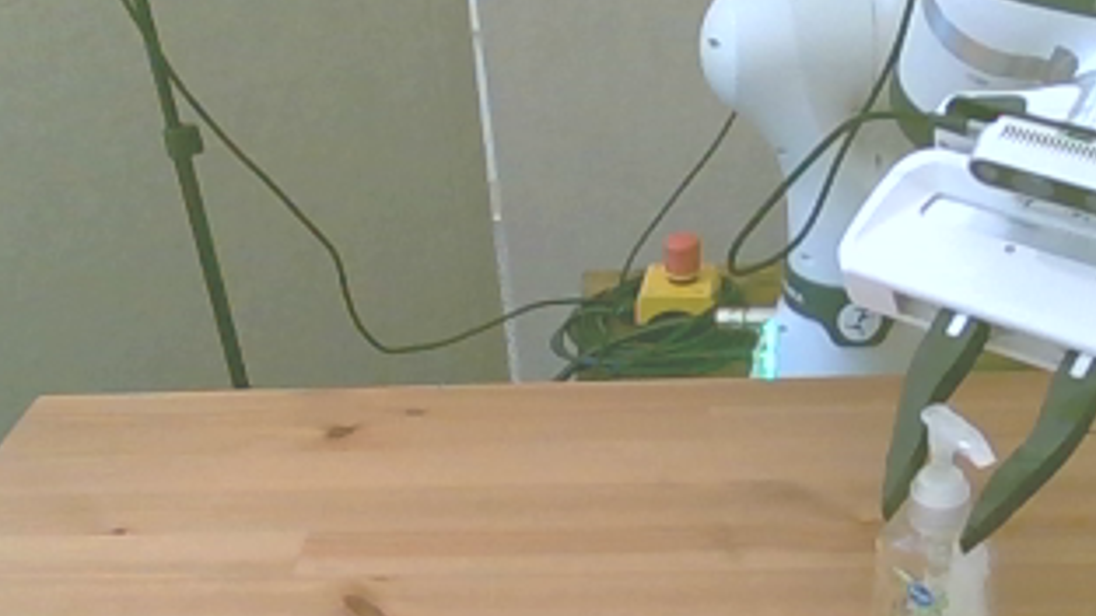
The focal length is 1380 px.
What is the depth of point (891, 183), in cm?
65.4
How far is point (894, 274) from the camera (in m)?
0.638
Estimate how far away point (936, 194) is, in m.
0.653
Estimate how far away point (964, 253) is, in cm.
63.0
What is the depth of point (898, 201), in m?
0.653
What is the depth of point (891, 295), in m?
0.648
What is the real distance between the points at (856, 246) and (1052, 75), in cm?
12.8
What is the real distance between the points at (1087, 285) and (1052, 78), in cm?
12.4
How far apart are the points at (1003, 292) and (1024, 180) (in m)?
0.059
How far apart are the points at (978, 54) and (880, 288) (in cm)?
12.7
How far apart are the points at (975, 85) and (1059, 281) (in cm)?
13.5
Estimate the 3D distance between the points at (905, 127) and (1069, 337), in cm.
20.9
